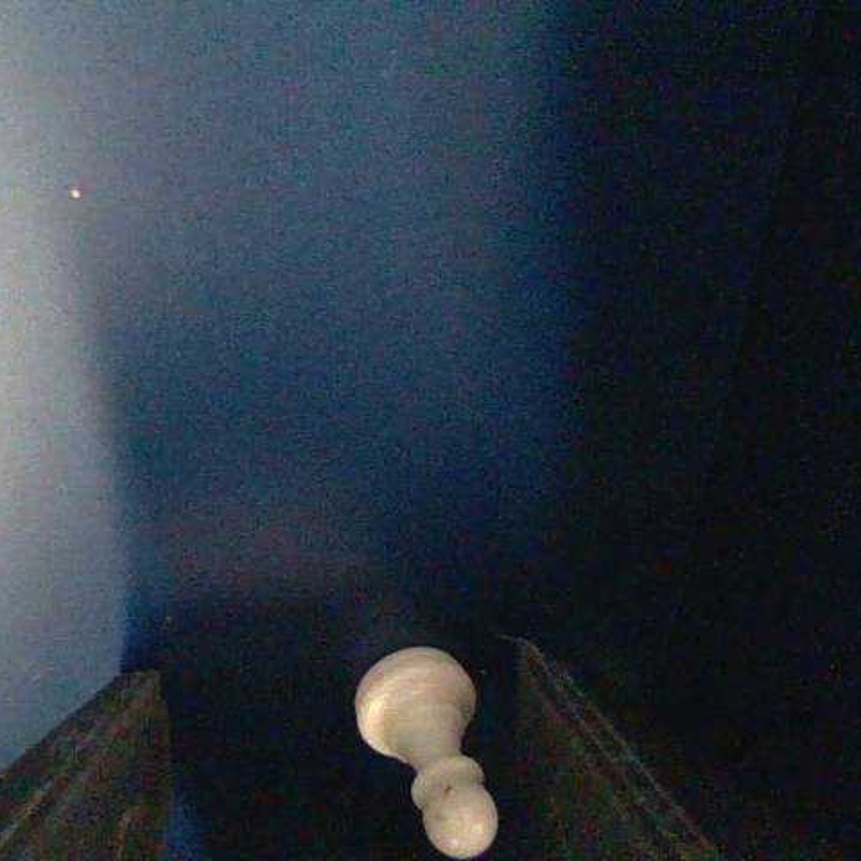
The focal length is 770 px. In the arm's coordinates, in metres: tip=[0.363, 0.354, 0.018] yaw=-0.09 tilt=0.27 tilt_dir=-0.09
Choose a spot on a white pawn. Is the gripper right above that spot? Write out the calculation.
White pawn: at (417, 698)
Going straight down, the gripper lands at: (359, 711)
Gap right in the picture ≈ 0.007 m
Gap up in the picture ≈ 0.002 m
Picture right, in the arm's axes = (cos(yaw), sin(yaw)) = (cos(-0.09), sin(-0.09)) = (0.996, -0.090)
Picture up, in the arm's axes = (-sin(yaw), cos(yaw)) = (0.090, 0.996)
Move = gap right × picture right + gap up × picture up = 0.007 × (0.996, -0.090) + 0.002 × (0.090, 0.996) = (0.007, 0.001) m
New position = tip + move = (0.363, 0.354) + (0.007, 0.001) = (0.370, 0.355) m
Distance to move = √(0.007² + 0.001²) = 0.007 m
Lined up (within 0.02 m)? 0.007 < 0.02, so yes
